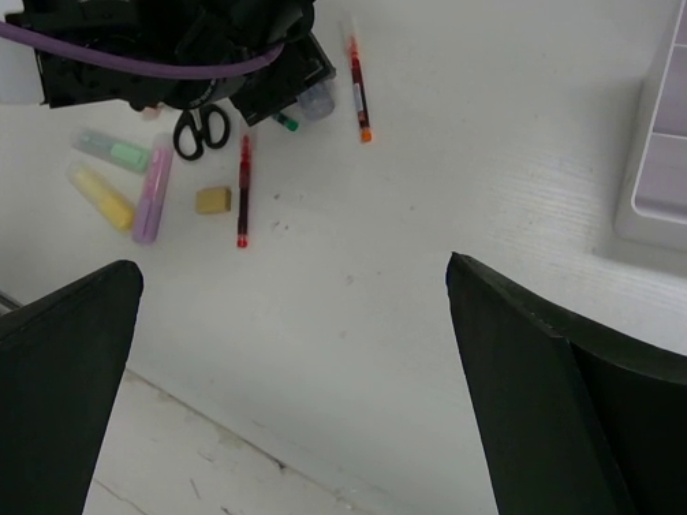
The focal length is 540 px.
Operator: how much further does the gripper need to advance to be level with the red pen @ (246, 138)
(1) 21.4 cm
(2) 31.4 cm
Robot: 2
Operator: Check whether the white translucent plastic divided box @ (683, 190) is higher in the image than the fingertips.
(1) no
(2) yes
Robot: 2
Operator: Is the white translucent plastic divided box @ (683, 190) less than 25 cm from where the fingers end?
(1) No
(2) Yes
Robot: 1
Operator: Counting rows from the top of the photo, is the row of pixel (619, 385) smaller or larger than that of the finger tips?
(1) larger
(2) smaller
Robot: 1
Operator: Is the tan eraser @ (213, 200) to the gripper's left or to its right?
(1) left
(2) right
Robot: 1
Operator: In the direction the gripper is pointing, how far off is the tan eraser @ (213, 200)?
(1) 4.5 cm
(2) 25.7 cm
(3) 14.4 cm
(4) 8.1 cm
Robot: 2
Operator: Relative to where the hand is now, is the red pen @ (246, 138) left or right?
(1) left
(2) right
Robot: 1
